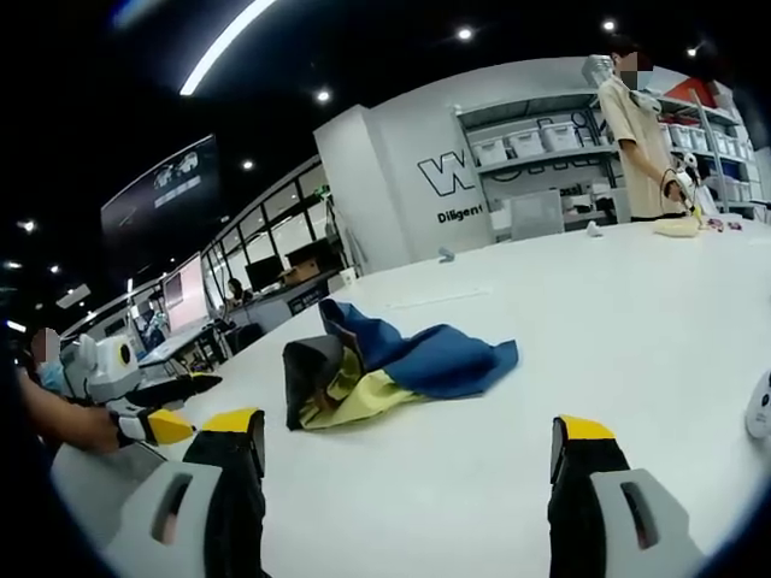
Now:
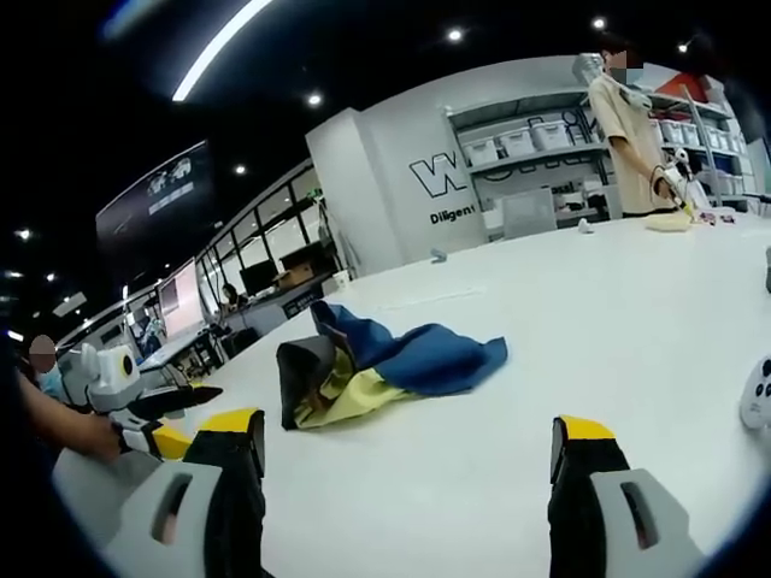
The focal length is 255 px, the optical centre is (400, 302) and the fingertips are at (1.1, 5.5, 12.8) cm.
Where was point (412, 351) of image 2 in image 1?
[422, 352]
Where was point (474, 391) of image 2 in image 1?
[485, 395]
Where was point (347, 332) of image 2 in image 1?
[356, 332]
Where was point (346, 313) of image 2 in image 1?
[355, 312]
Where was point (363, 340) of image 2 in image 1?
[372, 340]
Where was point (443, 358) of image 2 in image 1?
[454, 360]
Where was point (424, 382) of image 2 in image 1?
[434, 384]
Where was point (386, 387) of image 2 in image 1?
[395, 388]
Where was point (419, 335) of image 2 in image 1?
[429, 336]
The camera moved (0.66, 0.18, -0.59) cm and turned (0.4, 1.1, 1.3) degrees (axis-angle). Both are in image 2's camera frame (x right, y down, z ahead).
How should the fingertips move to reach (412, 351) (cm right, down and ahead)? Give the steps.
Match in image 1: (422, 352)
Lens distortion: small
Corrected for the turn = (422, 352) rotated by (-0.4, -1.1, -1.3) degrees = (418, 353)
Shift in x = 418 - 412 = 6 px, too small to triangulate
Depth by eye ≈ 28.7 cm
Right of the camera = (x - centre x) * depth / focal length = (412 - 400) * 28.7 / 255 = 1.4 cm
Down from the camera = (y - centre y) * depth / focal length = (351 - 302) * 28.7 / 255 = 5.5 cm
From the fingertips = (right, down, depth) - fingertips = (1.4, 5.5, 28.7) - (1.1, 5.5, 12.8) = (0.3, 0.0, 15.9) cm
Between the fingers? no
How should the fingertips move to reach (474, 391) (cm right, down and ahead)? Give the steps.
Match in image 1: (485, 395)
Lens distortion: small
Corrected for the turn = (485, 395) rotated by (-0.4, -1.1, -1.3) degrees = (482, 395)
Shift in x = 482 - 474 = 8 px, too small to triangulate
Depth by eye ≈ 25.7 cm
Right of the camera ≈ 7.9 cm
Down from the camera ≈ 9.7 cm
From the fingertips = (right, down, depth) - fingertips = (7.9, 9.7, 25.7) - (1.1, 5.5, 12.8) = (6.8, 4.2, 12.9) cm
Between the fingers? no
